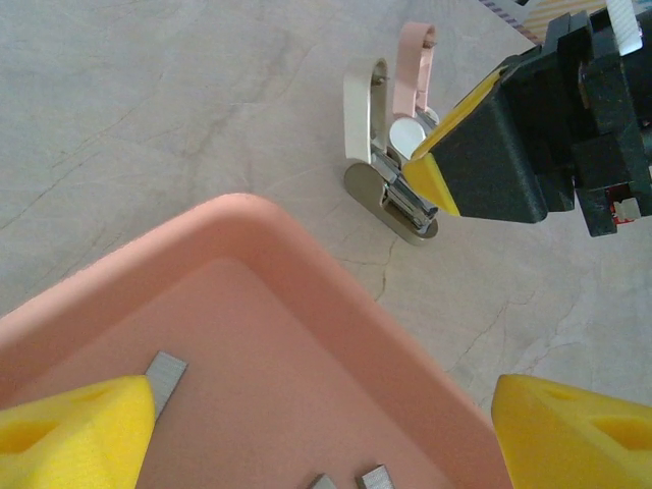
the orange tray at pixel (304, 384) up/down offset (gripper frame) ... down by 0.058 metres
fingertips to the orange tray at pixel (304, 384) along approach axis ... 0.062 metres
